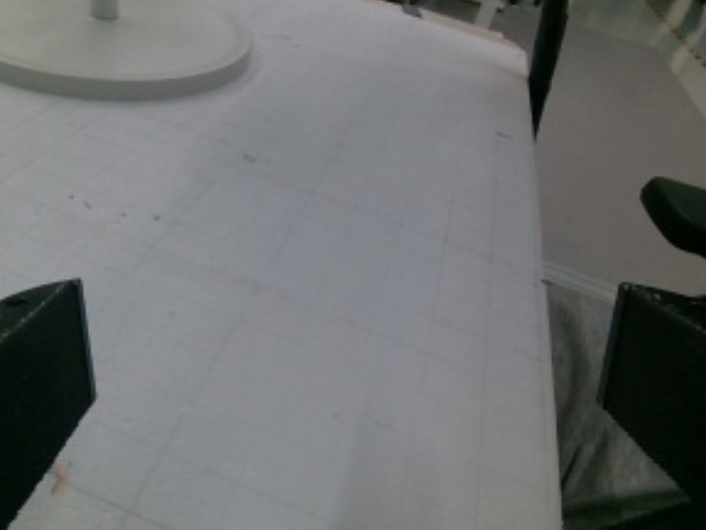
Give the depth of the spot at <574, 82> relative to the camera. 284.0 cm or so.
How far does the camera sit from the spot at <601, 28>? Depth: 388.6 cm.
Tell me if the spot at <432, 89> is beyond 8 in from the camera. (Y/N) Y.
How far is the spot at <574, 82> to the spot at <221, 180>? Best guess: 296.7 cm.
